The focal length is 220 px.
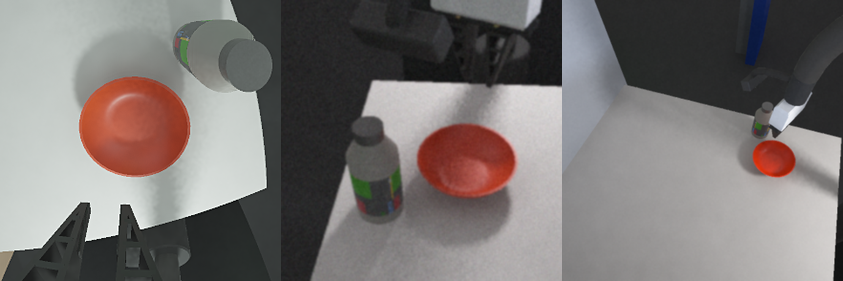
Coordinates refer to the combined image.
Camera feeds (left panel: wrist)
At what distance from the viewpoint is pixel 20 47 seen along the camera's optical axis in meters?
0.21

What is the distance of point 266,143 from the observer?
132.8cm

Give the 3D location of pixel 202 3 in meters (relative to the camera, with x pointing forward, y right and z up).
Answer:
(0.194, 0.066, 0.140)

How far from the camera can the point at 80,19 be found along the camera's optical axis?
20.2 cm

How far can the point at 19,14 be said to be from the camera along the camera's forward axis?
7.59 inches

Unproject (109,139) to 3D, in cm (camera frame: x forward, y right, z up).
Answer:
(26.1, -3.7, 0.2)

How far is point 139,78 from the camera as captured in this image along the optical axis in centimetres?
20.4

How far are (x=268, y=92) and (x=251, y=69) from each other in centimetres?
129.0

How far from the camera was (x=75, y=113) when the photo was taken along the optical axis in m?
0.25

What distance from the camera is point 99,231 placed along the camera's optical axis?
0.35 m

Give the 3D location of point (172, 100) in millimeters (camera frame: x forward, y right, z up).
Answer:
(225, 33, 41)

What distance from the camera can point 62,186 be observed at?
1.005 feet

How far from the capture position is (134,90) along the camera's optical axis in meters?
0.23
